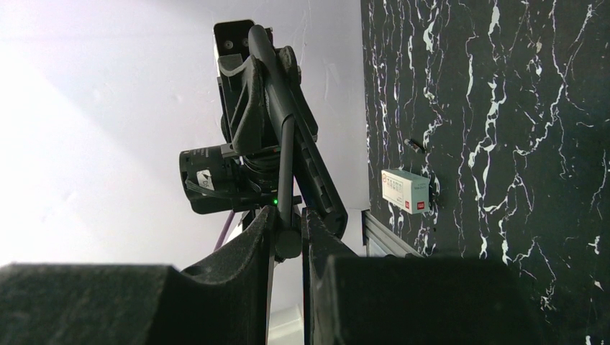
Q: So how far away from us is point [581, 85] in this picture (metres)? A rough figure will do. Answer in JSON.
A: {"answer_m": 0.26}
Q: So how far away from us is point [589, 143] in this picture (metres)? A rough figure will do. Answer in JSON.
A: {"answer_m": 0.26}
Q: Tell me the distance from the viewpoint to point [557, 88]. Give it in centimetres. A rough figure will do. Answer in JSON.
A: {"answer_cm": 28}
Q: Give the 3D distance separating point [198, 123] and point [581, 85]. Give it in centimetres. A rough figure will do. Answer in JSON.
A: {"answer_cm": 63}
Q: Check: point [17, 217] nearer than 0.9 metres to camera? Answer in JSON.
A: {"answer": true}
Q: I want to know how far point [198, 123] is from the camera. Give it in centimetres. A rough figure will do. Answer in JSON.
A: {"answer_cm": 68}
